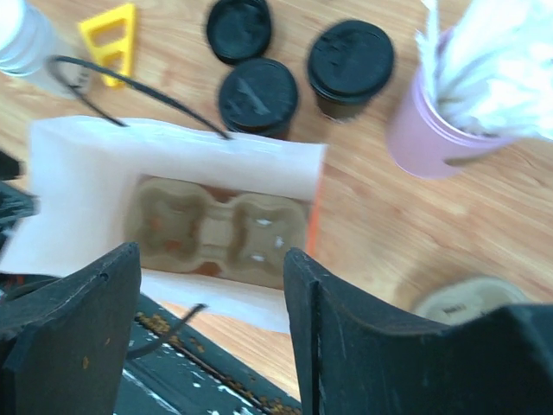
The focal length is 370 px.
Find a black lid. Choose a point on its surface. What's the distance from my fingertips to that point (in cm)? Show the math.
Where the fingertips would meet: pixel (210, 250), depth: about 14.9 cm
Black lid: pixel (240, 22), depth: about 49.8 cm
Ahead = object depth - fingertip depth = 49.8 - 14.9 = 34.9 cm
Right of the fingertips: about 2.7 cm
Down from the fingertips: about -26.5 cm
Straight-line distance = sqrt(ahead^2 + right^2 + down^2) = sqrt(34.9^2 + 2.7^2 + (-26.5)^2) = 43.9 cm
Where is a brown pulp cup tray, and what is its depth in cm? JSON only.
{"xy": [192, 231], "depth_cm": 45.2}
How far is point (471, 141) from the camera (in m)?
0.312
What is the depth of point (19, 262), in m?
0.277
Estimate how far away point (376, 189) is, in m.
0.461
